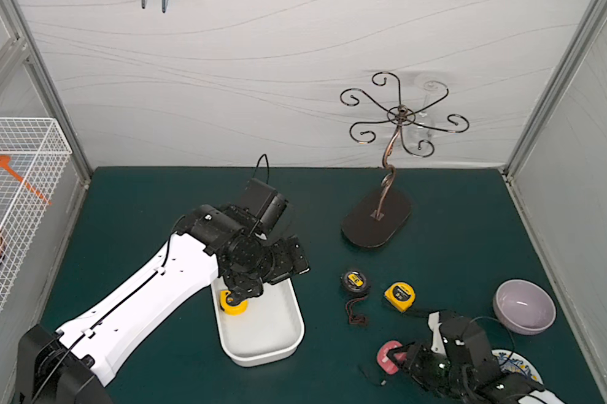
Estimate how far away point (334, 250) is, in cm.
109.8
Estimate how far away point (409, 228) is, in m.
1.117
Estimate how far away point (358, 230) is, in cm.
109.5
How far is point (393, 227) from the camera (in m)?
1.089
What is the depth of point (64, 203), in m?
1.184
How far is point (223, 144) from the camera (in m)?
1.210
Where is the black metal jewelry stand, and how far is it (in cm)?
(377, 221), 111.0 cm
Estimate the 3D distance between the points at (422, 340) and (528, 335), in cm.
26.8
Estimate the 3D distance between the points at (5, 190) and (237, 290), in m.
0.436
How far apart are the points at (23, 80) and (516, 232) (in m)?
1.211
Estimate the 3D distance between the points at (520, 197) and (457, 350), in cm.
73.2
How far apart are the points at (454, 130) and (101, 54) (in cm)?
76.6
